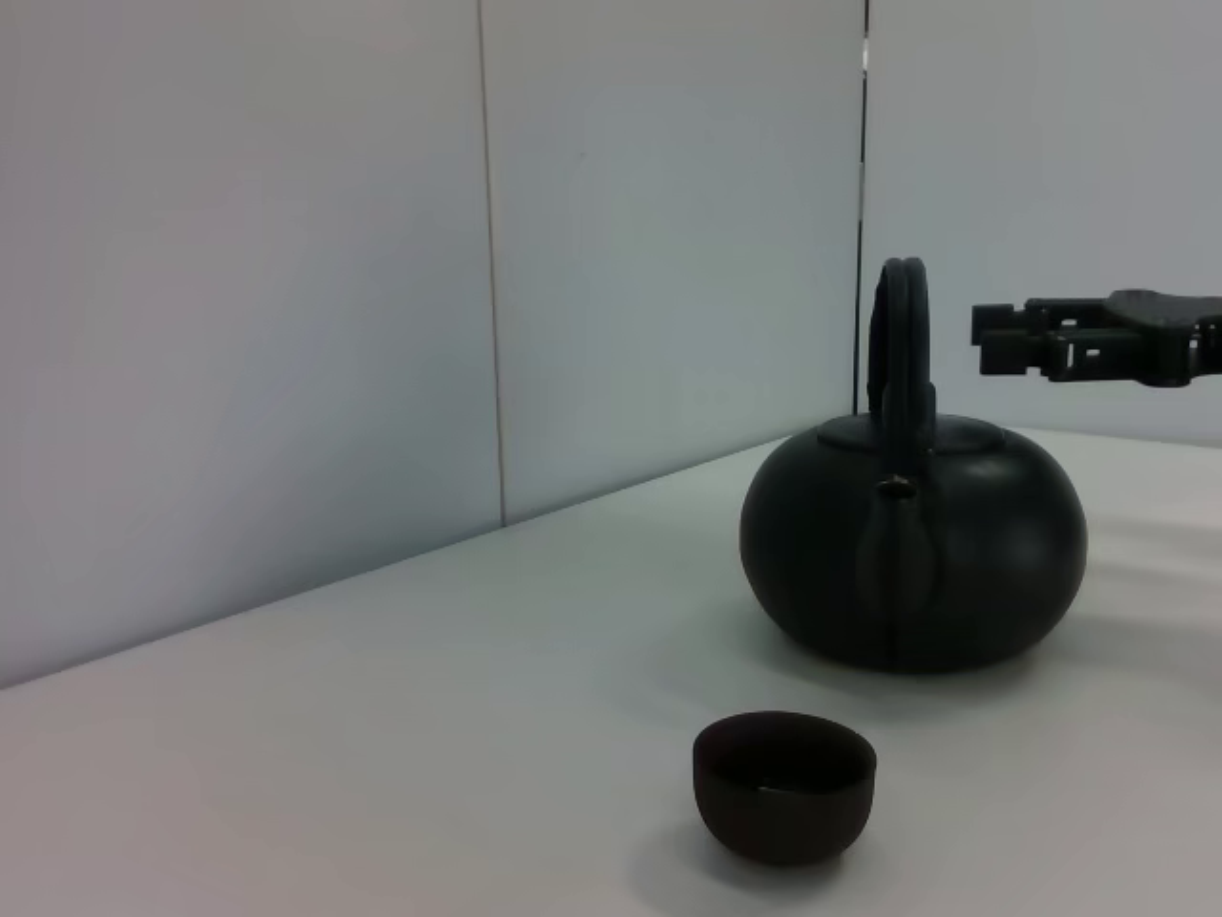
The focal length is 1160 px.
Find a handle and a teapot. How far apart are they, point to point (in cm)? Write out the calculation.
Handle: at (902, 396), depth ≈ 42.5 cm
Teapot: at (913, 535), depth ≈ 39.5 cm
Gap across the image ≈ 4.9 cm
Depth gap = 42.5 − 39.5 = 3.0 cm
Straight-line distance = √(gap across the image² + depth gap²) = √(4.9² + 3.0²) = 5.7 cm
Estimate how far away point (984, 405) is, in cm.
91.7
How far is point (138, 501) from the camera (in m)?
0.515
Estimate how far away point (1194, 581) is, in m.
0.546
